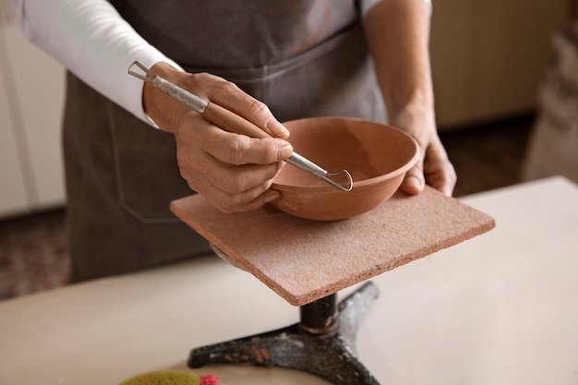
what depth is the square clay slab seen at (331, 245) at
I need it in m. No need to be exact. It's 0.82 m away.
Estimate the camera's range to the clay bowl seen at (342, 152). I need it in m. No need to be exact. Depth: 0.92 m.
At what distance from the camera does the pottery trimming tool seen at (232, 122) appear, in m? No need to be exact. About 0.78 m.
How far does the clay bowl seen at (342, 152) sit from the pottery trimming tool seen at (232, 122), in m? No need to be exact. Straight line: 0.16 m.
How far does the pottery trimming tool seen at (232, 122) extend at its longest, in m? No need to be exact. Best guess, 0.20 m.
